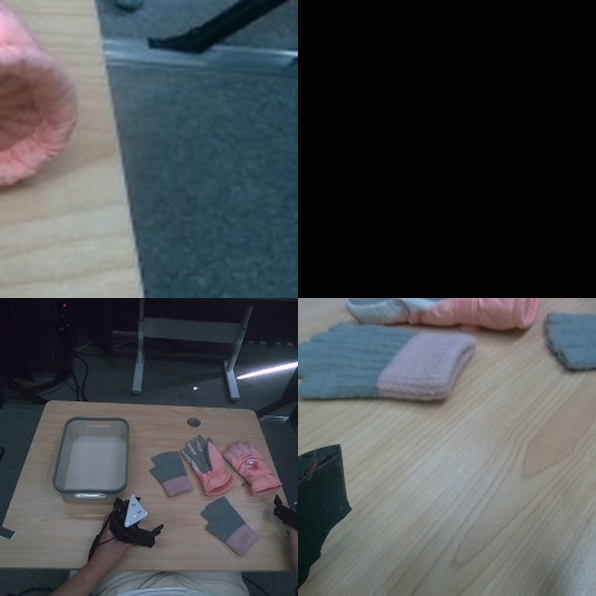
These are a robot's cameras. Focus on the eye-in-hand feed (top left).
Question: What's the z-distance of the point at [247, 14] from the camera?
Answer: ~127.1 cm

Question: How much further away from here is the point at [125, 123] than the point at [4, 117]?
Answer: ~99.9 cm

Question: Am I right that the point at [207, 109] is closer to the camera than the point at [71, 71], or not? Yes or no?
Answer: no

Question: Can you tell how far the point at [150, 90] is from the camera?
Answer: ~123.6 cm

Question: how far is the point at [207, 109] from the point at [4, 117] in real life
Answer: ~109.1 cm

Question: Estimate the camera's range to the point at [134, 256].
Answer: ~15.1 cm

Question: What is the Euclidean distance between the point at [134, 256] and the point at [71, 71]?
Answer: ~7.8 cm

